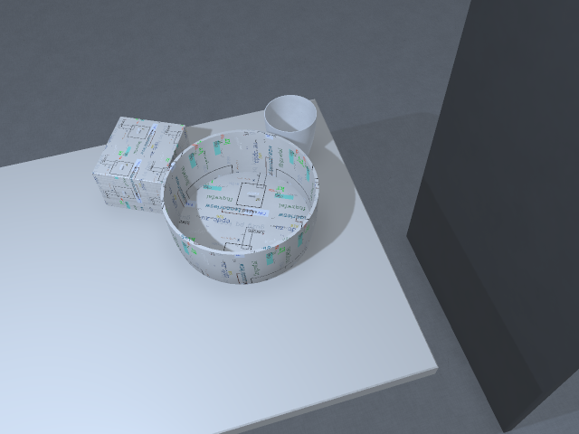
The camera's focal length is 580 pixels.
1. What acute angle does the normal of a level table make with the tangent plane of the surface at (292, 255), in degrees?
5
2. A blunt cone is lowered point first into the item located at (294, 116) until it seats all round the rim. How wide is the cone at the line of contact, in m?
0.087
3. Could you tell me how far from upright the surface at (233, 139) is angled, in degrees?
0
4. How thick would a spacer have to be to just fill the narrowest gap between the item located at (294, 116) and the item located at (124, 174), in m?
0.135
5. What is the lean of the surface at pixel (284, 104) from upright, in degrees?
2
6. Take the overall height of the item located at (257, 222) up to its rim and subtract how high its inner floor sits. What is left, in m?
0.097
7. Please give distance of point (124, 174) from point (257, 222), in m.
0.229
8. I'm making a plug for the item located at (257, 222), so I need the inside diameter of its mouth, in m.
0.234
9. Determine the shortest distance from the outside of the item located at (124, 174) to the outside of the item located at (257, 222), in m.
0.005
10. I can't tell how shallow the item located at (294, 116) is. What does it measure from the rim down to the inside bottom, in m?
0.094
